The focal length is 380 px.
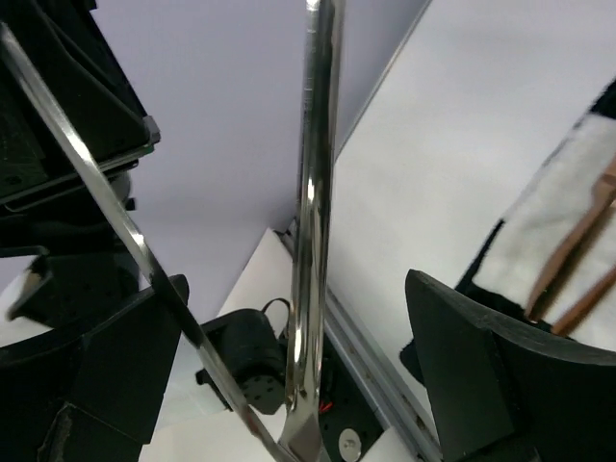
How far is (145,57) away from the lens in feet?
1.54

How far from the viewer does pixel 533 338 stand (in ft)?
0.27

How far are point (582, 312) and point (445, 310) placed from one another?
0.658 ft

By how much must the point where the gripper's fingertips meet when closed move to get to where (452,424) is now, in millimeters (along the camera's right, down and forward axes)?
(45, 34, -44)

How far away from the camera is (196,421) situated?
2.042ft

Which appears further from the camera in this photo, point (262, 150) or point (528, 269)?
point (262, 150)

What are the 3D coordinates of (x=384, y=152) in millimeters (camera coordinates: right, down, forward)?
(94, -102, 479)

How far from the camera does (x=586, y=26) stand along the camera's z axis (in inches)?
12.48

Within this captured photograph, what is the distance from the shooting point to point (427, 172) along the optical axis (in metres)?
0.41

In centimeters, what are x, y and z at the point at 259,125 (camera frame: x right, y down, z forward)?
(-7.4, -15.9, 56.0)

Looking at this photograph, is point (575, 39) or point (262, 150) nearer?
point (575, 39)

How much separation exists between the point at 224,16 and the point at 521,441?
21.12 inches

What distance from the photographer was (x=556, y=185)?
0.28m

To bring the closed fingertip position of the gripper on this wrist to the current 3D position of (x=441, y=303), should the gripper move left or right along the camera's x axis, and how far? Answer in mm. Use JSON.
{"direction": "right", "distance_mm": 44}

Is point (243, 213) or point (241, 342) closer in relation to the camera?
point (241, 342)

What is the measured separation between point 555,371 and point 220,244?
60.5cm

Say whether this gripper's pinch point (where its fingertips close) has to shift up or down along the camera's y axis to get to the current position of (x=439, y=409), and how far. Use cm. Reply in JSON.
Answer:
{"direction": "down", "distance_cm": 3.5}

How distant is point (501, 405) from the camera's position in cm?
7.7

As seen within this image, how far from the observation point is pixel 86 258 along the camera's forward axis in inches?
8.94

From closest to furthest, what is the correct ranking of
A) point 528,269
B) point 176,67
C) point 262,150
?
point 528,269 < point 176,67 < point 262,150

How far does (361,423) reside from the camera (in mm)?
371

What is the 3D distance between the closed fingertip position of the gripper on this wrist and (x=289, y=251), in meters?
0.45

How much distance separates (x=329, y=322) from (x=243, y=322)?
4.87 inches

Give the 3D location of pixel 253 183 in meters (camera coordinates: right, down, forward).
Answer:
(-0.089, -0.079, 0.601)

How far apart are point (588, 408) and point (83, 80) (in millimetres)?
138

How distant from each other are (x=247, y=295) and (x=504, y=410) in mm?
585

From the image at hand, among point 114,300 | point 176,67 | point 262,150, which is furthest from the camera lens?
point 262,150
